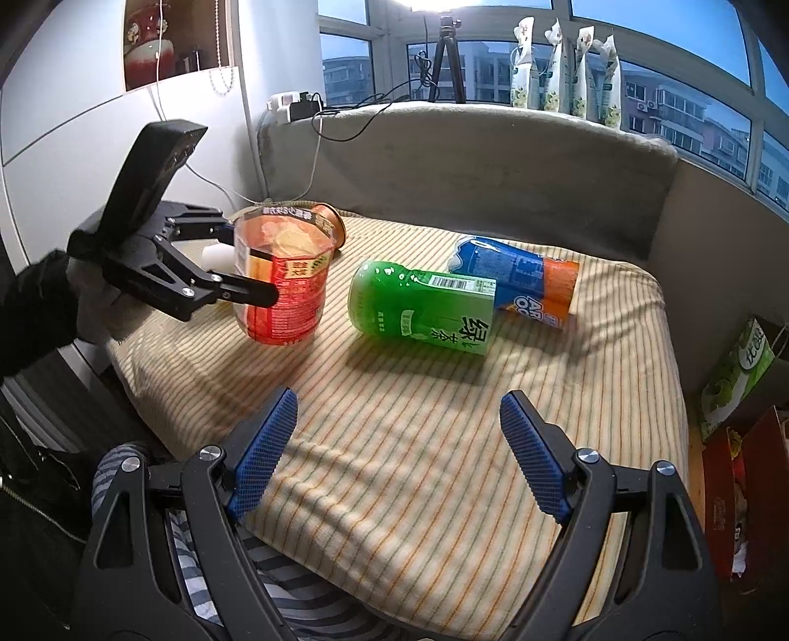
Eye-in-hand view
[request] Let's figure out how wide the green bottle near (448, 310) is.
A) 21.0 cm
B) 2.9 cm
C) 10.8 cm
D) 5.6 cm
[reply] D
